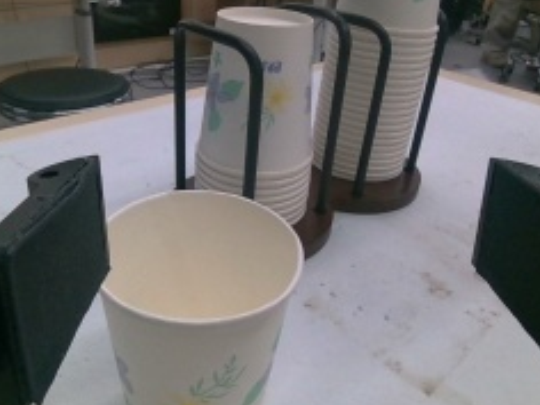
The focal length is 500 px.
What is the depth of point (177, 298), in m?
0.20
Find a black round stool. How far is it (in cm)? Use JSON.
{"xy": [42, 94], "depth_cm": 111.5}
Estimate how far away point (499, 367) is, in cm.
23.1
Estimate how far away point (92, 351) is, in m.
0.22
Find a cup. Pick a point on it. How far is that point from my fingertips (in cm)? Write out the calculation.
Where the fingertips would meet: at (289, 213), depth: about 11.4 cm
Cup: at (204, 250), depth: about 19.9 cm
Ahead = object depth - fingertip depth = 19.9 - 11.4 = 8.5 cm
Right of the fingertips: about -2.7 cm
Down from the fingertips: about 2.0 cm
Total distance = sqrt(ahead^2 + right^2 + down^2) = sqrt(8.5^2 + (-2.7)^2 + 2.0^2) = 9.1 cm
